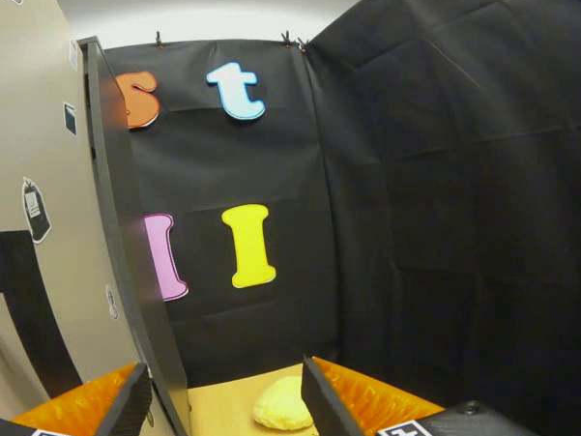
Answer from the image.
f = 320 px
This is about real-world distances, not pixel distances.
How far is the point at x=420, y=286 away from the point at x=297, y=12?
1266mm
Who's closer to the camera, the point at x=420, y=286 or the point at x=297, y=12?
the point at x=420, y=286
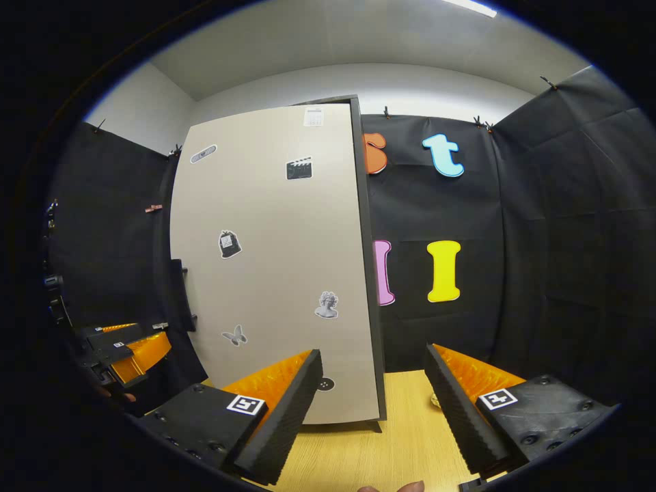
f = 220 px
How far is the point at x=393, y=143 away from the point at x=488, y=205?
500mm
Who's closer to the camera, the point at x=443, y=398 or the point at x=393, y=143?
the point at x=443, y=398
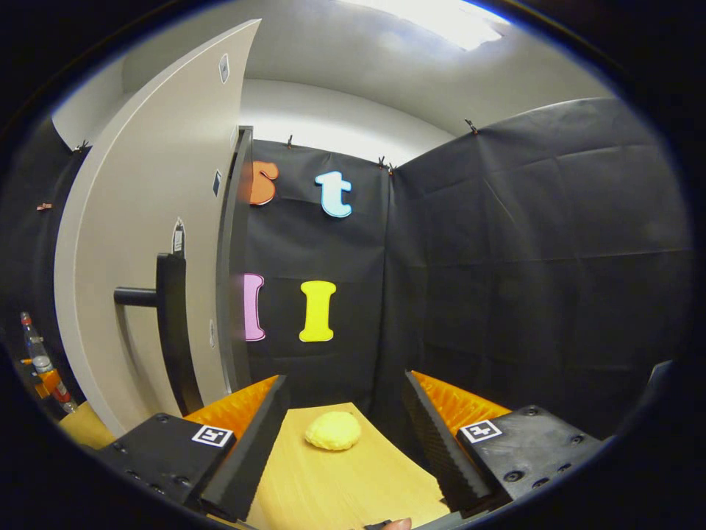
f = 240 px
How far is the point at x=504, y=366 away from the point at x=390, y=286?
592mm
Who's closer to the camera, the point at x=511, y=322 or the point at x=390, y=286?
the point at x=511, y=322
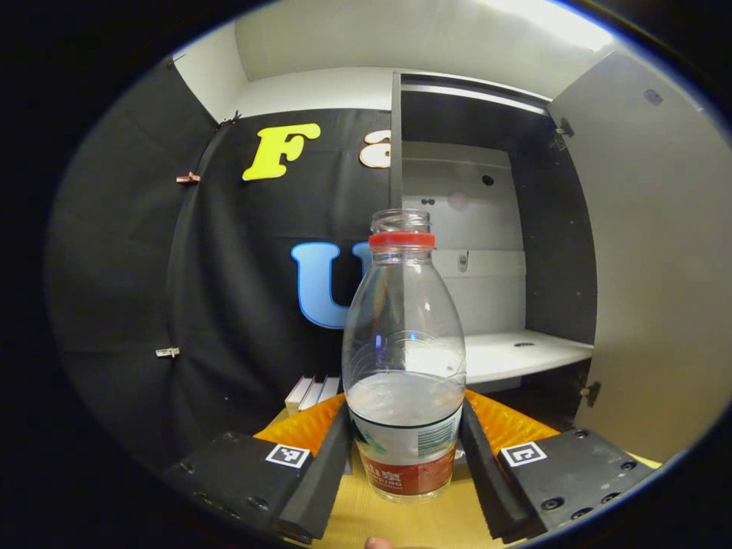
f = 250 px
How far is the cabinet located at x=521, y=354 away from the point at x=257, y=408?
870mm
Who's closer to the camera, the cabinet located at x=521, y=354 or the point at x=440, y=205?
the cabinet located at x=521, y=354
